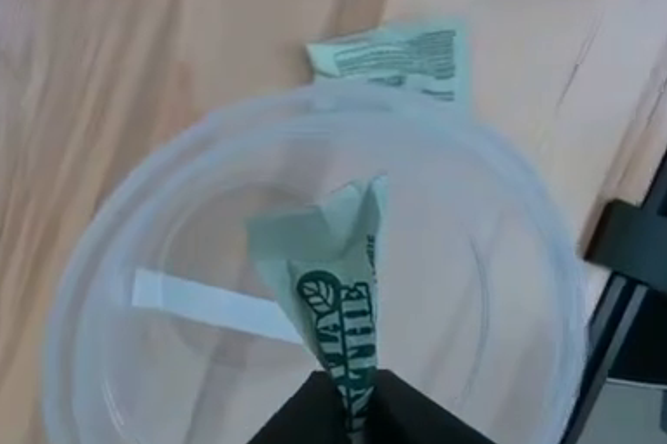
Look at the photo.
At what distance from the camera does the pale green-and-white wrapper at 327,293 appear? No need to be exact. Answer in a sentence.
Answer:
It's 10 cm away.
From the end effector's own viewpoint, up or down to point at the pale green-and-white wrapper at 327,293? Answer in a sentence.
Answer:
It has to go up to point at the pale green-and-white wrapper at 327,293.
